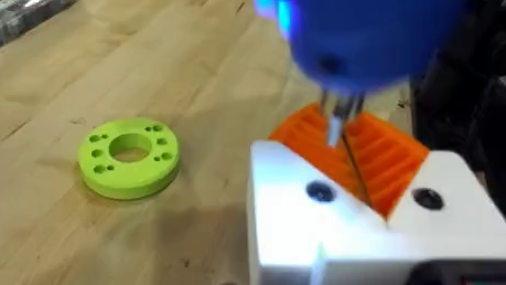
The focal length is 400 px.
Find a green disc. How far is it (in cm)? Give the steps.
Position in the image: (120, 179)
Edge pixels: (80, 166), (177, 152)
Span in the image = √((177 − 80)² + (166 − 152)²) = 98 px
Actual span ≈ 8.6 cm
Distance = focal length × actual span ÷ span in the image = 400 × 8.6 ÷ 98 = 35.1 cm
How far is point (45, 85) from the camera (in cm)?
47.3
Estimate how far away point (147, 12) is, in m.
0.666
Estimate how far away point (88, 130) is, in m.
0.421
